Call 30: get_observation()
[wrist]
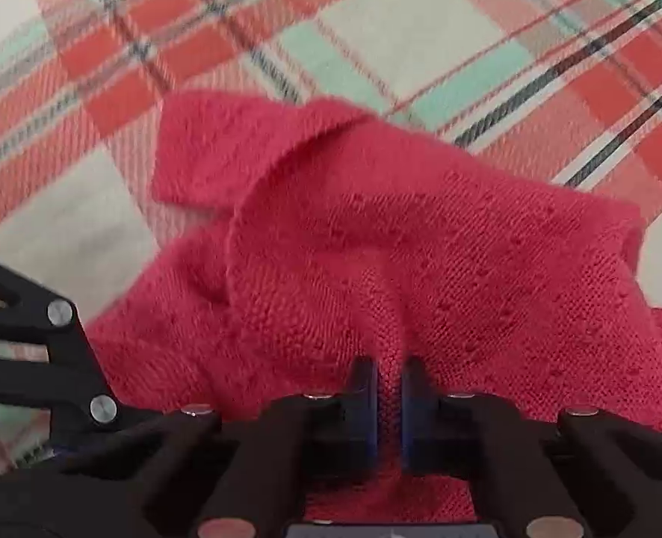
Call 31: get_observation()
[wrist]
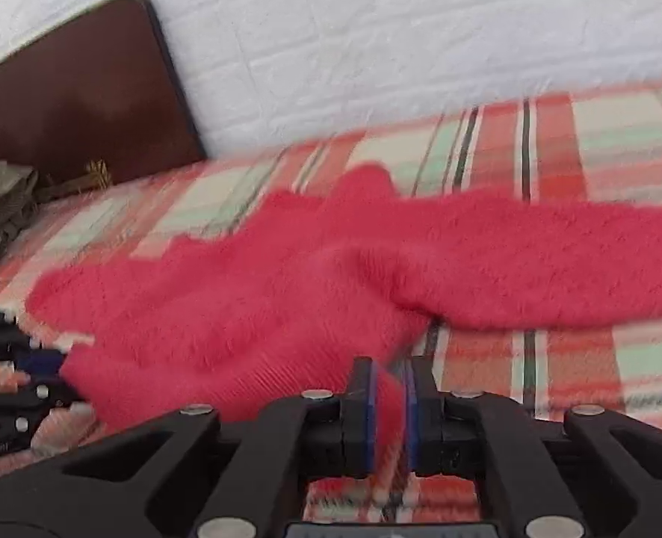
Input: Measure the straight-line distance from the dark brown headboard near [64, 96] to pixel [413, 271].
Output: 66.0 cm
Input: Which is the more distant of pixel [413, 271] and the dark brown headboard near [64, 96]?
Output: The dark brown headboard near [64, 96], I'd say.
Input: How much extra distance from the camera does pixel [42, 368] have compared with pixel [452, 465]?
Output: Just about 20.1 cm.
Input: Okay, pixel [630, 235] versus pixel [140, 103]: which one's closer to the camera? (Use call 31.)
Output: The nearer one is pixel [630, 235].
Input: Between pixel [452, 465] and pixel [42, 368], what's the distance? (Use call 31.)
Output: It comes to 28.0 cm.
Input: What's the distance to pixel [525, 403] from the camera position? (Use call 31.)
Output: Close to 22.7 cm.
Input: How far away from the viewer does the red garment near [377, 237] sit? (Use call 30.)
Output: Somewhere near 19.2 cm.
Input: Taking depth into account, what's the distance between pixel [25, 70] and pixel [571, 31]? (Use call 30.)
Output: Straight line: 32.4 cm.
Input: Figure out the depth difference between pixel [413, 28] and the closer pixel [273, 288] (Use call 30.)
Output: Looks like 12.6 cm.
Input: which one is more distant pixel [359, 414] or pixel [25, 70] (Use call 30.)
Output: Pixel [25, 70] is further away.
